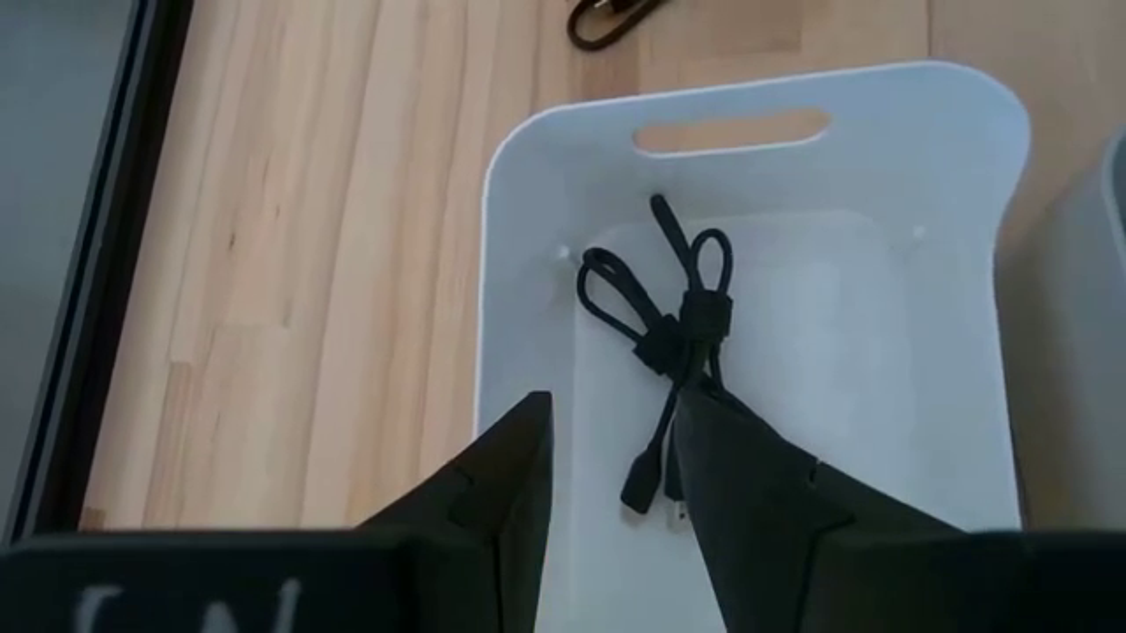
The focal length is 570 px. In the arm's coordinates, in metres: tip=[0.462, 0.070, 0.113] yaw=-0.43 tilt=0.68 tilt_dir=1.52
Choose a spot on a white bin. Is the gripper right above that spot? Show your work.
White bin: at (857, 211)
Going straight down, the gripper lands at: (682, 451)
Gap right in the image ~ 0.070 m
Gap up in the image ~ 0.085 m
Image right, in the arm's axes = (cos(yaw), sin(yaw)) = (cos(-0.43), sin(-0.43)) = (0.909, -0.417)
Image up, in the arm's axes = (-sin(yaw), cos(yaw)) = (0.417, 0.909)
Move = gap right * image right + gap up * image up = 0.070 * (0.909, -0.417) + 0.085 * (0.417, 0.909) = (0.099, 0.048) m
Goal = tip + move = (0.462, 0.070) + (0.099, 0.048) = (0.561, 0.118) m
Distance to move = sqrt(0.099**2 + 0.048**2) = 0.110 m
Lined up (within 0.02 m)? 0.110 >= 0.02, so no
